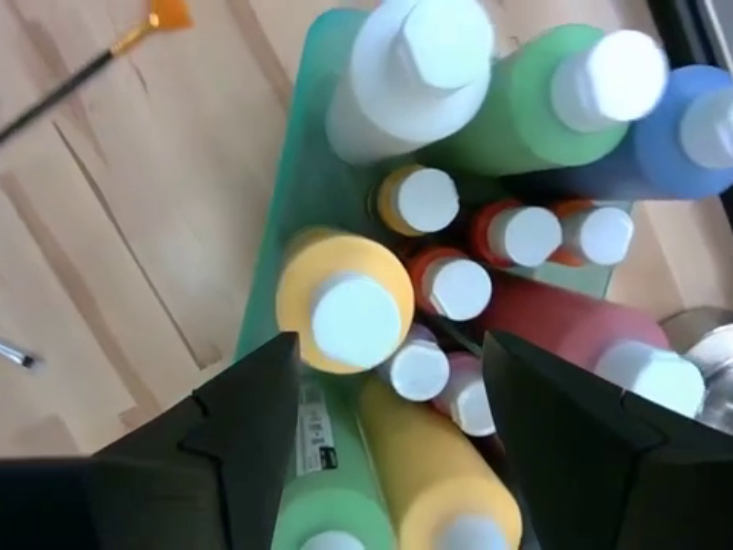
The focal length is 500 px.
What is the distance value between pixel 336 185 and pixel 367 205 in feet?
0.077

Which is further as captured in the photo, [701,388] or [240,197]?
[240,197]

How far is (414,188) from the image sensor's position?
8.27 inches

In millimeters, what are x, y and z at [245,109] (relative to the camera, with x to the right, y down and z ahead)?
(-72, -98, 290)

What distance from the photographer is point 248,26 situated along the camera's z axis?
11.19 inches

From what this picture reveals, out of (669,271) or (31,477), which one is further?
(669,271)

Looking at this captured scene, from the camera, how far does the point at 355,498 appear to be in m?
0.183

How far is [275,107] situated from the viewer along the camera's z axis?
11.50 inches

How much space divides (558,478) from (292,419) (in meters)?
0.047

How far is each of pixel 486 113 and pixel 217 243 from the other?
17.8 cm

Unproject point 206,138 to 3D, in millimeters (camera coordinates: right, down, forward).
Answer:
(-94, -81, 288)

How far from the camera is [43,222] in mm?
281

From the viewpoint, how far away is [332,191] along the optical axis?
30.2cm

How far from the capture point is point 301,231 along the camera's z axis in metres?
0.288

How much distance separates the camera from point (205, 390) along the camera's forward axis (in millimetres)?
75

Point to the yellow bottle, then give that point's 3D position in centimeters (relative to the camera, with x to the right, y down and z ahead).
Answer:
(341, 303), at (-0.8, 0.8, 14.7)

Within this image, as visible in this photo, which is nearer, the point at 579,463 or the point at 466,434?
the point at 579,463

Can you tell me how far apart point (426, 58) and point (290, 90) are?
17.2 centimetres
